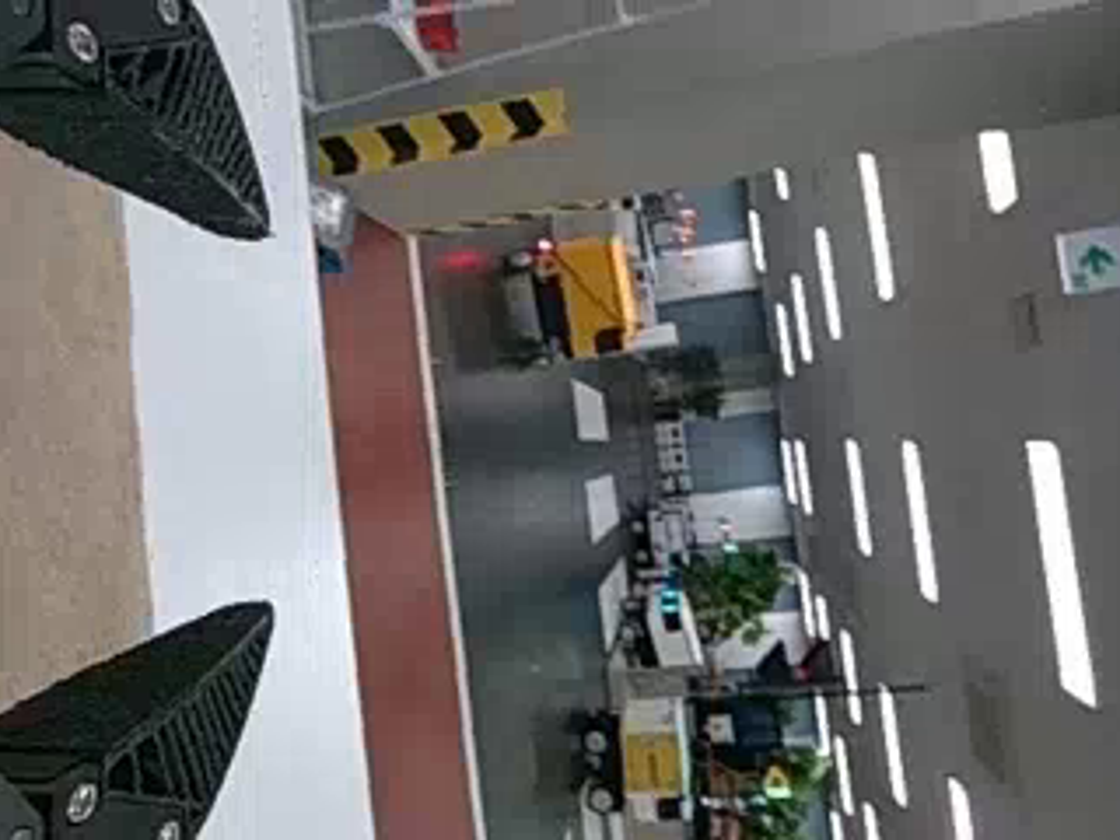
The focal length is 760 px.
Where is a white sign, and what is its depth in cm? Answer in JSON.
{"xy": [1097, 260], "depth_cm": 269.2}
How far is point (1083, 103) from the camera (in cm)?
244.6
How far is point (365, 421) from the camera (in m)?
2.675
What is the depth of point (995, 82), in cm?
223.1
